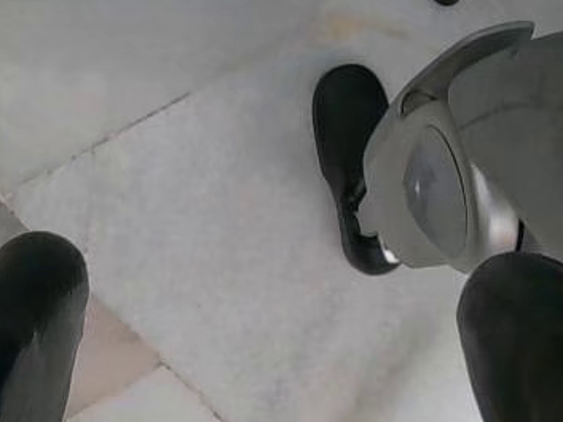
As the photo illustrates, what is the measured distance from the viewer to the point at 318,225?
1.861 feet

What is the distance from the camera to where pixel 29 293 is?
8.0 cm

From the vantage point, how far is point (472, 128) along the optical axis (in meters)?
0.231

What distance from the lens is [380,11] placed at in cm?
54.7

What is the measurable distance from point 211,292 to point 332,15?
10.03 inches

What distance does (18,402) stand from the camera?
0.066 meters

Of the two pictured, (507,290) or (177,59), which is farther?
(177,59)

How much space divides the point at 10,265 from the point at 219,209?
474 millimetres

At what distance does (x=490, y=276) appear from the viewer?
0.099m

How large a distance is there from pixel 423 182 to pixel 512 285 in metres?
0.181

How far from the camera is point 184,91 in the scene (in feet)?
1.786

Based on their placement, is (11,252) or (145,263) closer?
(11,252)

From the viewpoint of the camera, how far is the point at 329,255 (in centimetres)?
57.1

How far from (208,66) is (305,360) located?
0.892ft

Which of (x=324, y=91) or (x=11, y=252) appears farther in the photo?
(x=324, y=91)

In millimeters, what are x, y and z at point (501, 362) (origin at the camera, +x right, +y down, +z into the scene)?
(30, 21, 89)

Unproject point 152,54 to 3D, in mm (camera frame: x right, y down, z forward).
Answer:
(-107, -129, 538)

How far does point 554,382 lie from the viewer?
0.077 meters

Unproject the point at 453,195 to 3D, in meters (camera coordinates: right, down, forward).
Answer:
(0.064, -0.005, 0.246)

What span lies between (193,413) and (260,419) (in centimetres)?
6.2

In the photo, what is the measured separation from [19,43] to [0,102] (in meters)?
0.051
